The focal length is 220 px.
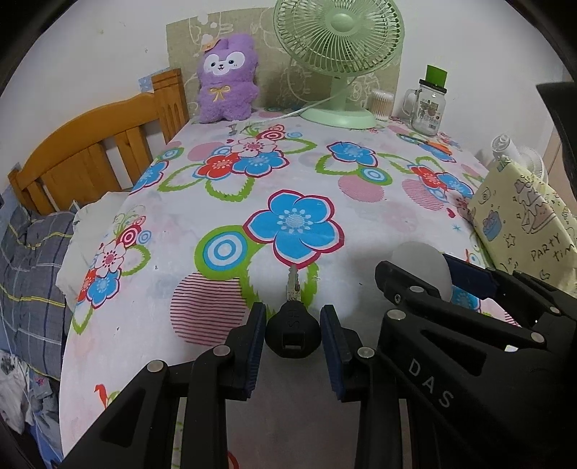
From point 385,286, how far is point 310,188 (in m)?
0.15

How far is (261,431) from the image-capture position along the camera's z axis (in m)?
0.09

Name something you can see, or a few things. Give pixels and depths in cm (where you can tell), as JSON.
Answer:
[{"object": "key", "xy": [293, 330], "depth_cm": 11.4}, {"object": "box", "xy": [523, 224]}]

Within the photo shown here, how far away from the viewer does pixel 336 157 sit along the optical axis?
0.28m

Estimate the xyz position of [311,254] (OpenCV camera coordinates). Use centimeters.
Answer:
(1.6, 0.2, 17.4)

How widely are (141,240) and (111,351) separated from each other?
0.11 meters

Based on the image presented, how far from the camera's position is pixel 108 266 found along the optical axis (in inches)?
6.28

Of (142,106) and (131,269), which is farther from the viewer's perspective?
(142,106)

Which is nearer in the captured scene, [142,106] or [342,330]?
[342,330]

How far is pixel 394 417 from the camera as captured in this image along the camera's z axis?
4.5cm

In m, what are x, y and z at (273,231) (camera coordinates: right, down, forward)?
(-0.015, -0.018, 0.189)

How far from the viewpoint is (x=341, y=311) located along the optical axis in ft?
0.47

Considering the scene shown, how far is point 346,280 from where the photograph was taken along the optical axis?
15.9cm

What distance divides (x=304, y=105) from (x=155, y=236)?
1.418ft

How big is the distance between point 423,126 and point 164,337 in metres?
0.61

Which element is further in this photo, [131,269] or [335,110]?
[335,110]

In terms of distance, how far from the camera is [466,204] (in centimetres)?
23.5

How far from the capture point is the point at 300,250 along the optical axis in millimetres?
176
